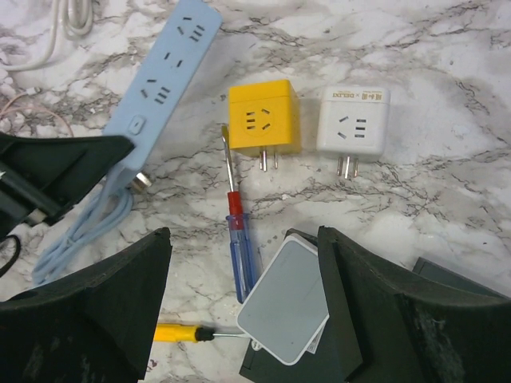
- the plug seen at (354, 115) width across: 2.2 in
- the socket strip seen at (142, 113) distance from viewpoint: 11.3 in
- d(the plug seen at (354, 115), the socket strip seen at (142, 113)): 7.4 in
